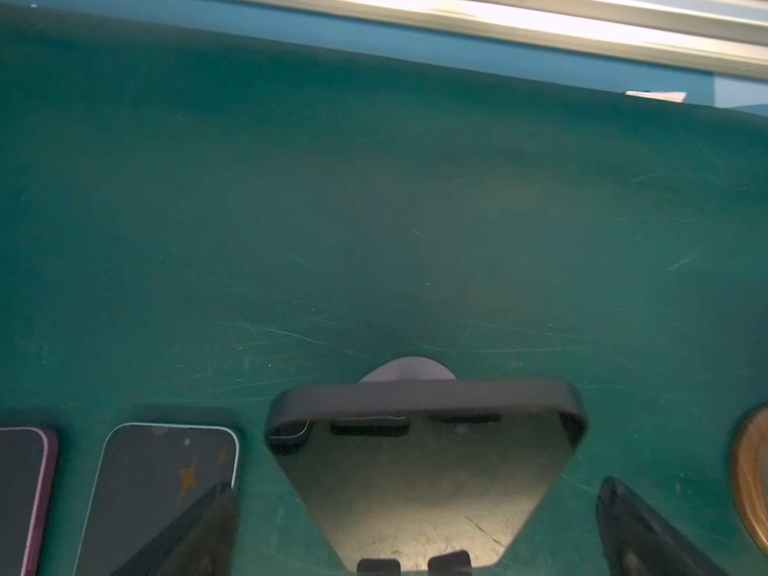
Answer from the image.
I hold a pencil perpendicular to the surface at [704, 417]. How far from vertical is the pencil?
0 degrees.
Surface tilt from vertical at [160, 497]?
89 degrees.
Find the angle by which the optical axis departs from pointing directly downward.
17 degrees.
